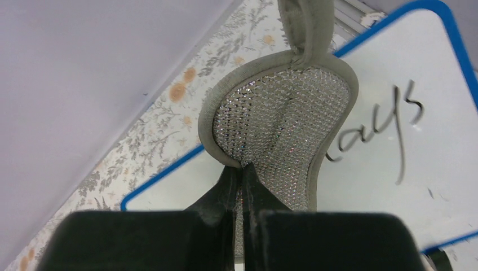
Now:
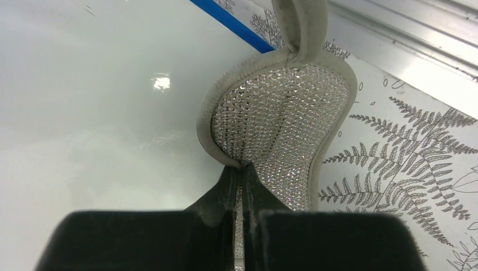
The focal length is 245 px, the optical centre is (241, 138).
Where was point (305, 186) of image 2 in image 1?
moved
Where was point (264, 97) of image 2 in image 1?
moved
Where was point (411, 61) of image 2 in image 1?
out of view
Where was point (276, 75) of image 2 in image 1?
moved
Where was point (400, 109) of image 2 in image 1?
out of view
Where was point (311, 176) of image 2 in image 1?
moved
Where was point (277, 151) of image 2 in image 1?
moved
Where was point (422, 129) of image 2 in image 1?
out of view
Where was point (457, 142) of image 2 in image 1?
out of view
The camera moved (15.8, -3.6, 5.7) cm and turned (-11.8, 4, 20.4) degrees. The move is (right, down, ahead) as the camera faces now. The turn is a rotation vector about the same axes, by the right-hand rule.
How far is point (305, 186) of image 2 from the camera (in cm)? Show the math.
Same point in image 1: it moved, so can't triangulate
Estimated depth ≈ 15.8 cm
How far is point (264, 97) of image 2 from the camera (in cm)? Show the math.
Same point in image 1: it moved, so can't triangulate
Estimated depth ≈ 11.2 cm
